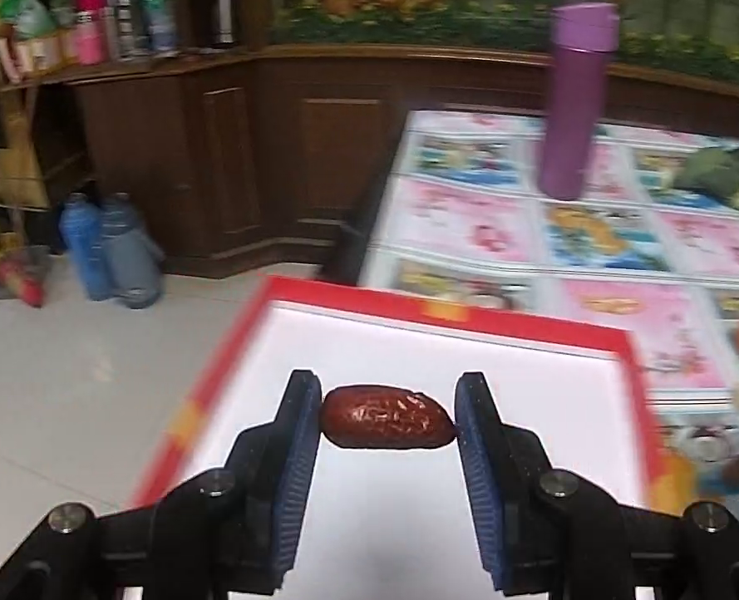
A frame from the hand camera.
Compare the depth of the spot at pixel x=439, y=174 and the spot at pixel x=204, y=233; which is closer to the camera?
spot at pixel x=439, y=174
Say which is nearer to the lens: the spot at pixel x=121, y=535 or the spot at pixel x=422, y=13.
spot at pixel x=121, y=535
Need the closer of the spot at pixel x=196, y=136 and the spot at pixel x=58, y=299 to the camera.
spot at pixel x=196, y=136
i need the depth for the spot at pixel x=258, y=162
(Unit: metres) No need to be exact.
1.6
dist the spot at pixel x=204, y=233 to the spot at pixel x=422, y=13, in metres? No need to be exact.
1.0
